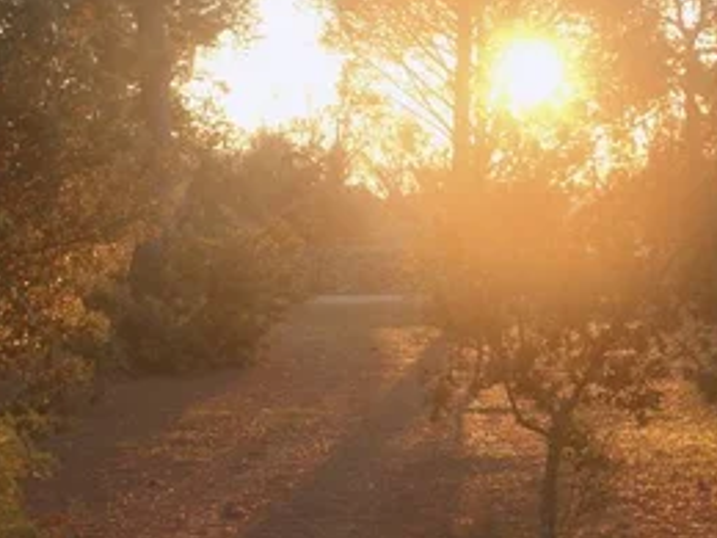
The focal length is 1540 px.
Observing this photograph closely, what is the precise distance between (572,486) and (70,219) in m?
4.09

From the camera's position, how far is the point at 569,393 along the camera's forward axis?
954 cm

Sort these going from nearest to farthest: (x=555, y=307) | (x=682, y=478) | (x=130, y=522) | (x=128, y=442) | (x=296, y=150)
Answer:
(x=555, y=307) → (x=130, y=522) → (x=682, y=478) → (x=128, y=442) → (x=296, y=150)

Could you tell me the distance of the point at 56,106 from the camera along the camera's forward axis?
11.2 metres

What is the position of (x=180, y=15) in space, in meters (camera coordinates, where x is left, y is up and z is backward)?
(2.21, 3.18, -19.66)

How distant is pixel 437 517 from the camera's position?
11.7 m

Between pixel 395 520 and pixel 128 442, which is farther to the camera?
pixel 128 442

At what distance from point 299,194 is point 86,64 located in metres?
29.3

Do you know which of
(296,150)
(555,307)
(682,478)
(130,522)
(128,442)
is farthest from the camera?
(296,150)

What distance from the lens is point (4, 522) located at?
8073 mm

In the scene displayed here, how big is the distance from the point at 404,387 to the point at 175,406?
414 cm

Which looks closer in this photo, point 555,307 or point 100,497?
point 555,307

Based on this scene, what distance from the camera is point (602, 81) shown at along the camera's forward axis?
9604mm

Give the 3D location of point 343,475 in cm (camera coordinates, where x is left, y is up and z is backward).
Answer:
(13, -185, -1390)

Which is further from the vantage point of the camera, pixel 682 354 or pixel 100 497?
pixel 100 497

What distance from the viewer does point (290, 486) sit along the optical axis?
13.2m

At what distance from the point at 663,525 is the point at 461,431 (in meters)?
6.11

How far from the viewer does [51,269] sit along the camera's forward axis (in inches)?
450

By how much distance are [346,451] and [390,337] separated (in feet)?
54.4

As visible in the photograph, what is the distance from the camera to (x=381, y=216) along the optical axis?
59.7 metres

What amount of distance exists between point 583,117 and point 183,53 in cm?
1260

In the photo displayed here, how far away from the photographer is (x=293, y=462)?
579 inches

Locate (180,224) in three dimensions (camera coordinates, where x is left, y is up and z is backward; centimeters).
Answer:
(266, 67, -2370)
